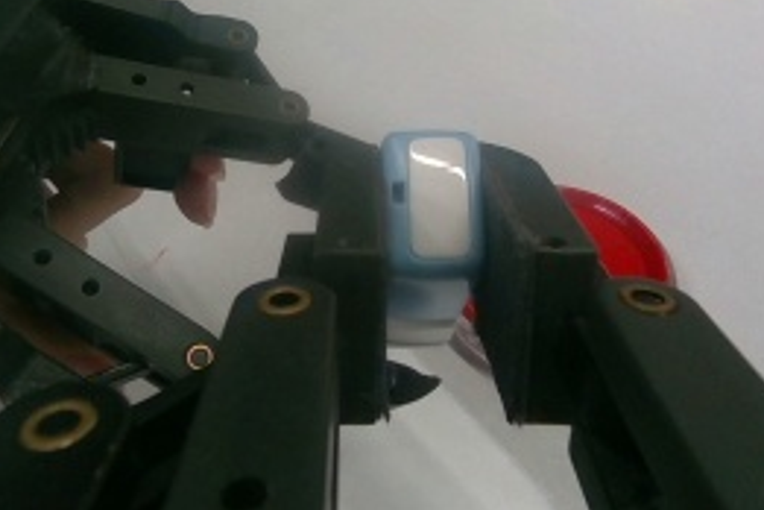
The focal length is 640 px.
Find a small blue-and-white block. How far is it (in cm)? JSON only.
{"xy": [431, 197], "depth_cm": 9.3}
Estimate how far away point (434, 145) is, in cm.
9.5
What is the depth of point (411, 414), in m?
0.200
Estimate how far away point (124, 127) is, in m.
0.139
